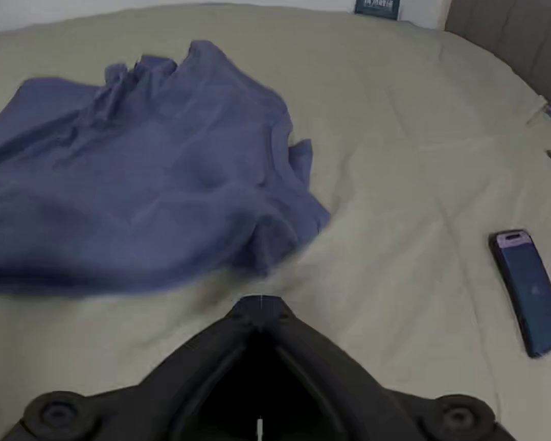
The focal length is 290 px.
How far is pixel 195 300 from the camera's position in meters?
0.219

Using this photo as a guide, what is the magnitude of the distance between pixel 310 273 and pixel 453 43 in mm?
870

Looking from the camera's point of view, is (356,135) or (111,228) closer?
(111,228)

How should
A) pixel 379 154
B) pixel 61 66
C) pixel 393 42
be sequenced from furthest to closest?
pixel 393 42, pixel 61 66, pixel 379 154

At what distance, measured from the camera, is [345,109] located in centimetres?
38.1

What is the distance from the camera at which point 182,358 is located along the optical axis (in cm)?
7.2

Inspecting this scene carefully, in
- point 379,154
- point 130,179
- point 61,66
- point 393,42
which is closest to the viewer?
point 130,179

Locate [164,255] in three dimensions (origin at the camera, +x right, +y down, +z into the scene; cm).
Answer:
(-8.6, 2.9, 21.9)

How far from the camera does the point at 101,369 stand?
0.175m

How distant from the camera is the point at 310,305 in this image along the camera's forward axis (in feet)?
0.740

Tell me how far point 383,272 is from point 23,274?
0.318 meters

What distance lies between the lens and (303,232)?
0.252m

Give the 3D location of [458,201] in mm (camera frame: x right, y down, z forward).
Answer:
(214, -15, 298)

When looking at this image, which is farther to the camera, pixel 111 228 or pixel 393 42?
pixel 393 42

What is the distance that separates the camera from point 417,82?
1.488 ft

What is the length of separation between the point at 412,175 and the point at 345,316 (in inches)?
7.42

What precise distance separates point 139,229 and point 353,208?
0.201m

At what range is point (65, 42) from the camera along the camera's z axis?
0.508 metres

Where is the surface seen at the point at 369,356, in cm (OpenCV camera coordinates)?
(7.1, 10.6, 20.3)

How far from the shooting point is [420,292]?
0.775ft

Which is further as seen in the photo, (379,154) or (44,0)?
(44,0)

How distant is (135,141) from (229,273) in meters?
0.180

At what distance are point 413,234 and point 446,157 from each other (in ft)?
0.489
